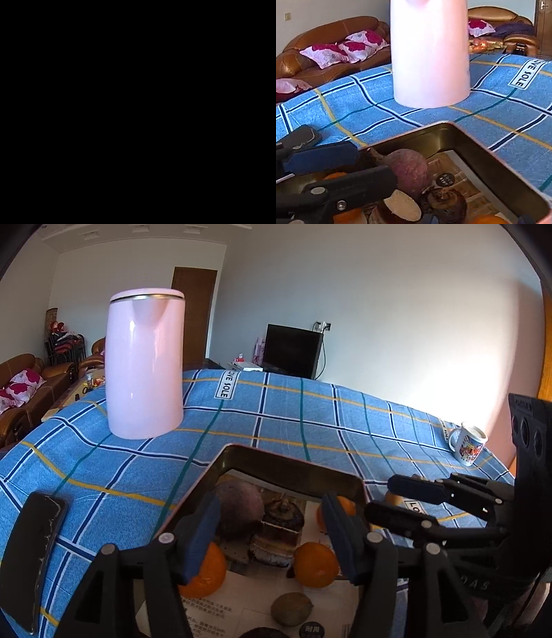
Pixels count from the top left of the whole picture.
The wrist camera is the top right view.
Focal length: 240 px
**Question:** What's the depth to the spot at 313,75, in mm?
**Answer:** Maybe 1933 millimetres.

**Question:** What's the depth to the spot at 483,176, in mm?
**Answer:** Maybe 208 millimetres.

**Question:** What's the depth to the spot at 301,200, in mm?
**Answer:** Maybe 91 millimetres.

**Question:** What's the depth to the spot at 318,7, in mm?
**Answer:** Maybe 2819 millimetres.

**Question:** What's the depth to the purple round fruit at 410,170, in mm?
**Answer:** Maybe 187 millimetres.

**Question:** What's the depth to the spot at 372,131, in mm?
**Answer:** Maybe 333 millimetres.

